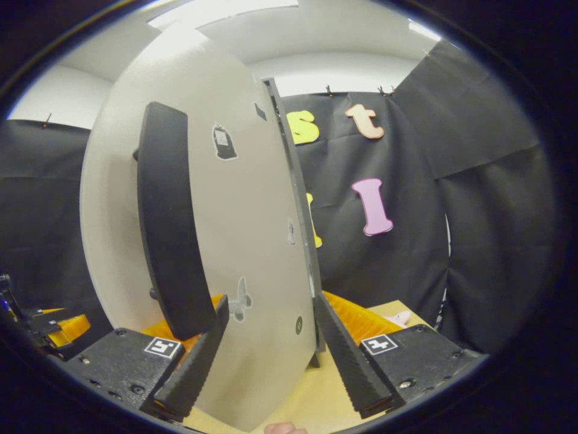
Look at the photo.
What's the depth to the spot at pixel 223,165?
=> 19.8 cm
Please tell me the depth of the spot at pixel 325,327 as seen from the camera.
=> 12.0 cm
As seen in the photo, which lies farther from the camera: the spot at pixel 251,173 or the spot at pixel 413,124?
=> The spot at pixel 413,124
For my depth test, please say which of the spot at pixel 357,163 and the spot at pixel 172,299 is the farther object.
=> The spot at pixel 357,163
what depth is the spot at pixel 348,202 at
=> 94.0 cm
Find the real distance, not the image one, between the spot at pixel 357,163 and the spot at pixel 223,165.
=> 91.1 cm
